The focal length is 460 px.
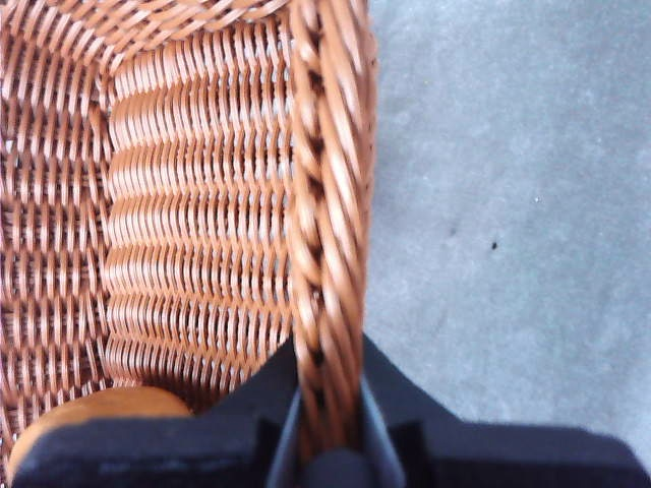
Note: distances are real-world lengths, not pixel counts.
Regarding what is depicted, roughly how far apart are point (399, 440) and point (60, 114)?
0.233 m

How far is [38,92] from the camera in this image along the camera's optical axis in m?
0.217

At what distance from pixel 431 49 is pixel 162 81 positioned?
17.2cm

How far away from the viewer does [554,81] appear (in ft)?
0.846

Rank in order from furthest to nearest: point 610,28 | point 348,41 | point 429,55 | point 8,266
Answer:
point 429,55 > point 610,28 > point 8,266 > point 348,41

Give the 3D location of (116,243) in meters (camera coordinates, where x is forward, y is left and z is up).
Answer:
(0.229, 0.108, 0.000)

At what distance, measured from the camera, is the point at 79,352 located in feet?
0.741

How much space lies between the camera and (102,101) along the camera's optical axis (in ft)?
0.763

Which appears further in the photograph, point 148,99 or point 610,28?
point 610,28

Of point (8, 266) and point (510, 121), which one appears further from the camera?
point (510, 121)

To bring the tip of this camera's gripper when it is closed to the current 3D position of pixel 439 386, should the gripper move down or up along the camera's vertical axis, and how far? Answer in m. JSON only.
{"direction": "down", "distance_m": 0.055}

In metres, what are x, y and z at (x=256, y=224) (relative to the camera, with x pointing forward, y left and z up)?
(0.177, 0.030, 0.007)

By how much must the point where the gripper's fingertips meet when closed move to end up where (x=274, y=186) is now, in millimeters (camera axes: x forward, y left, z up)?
(40, 22, 47)

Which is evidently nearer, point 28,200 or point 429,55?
point 28,200

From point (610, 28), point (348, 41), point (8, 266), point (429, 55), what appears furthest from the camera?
point (429, 55)

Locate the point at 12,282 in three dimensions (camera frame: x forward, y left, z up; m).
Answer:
(0.210, 0.146, -0.018)

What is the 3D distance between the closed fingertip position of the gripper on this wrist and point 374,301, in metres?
0.151

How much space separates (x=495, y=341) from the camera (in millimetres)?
248

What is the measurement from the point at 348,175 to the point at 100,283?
0.624ft

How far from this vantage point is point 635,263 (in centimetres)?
22.6

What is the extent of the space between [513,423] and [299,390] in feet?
0.621

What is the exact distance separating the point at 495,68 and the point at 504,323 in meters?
0.150

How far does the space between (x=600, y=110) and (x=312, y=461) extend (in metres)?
0.244

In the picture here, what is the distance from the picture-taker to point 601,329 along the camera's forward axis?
22.8 cm

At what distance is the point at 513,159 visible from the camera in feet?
0.856

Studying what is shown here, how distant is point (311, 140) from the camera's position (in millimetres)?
95

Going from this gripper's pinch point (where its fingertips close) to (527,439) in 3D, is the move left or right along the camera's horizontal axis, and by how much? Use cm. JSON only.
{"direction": "right", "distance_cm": 2.4}
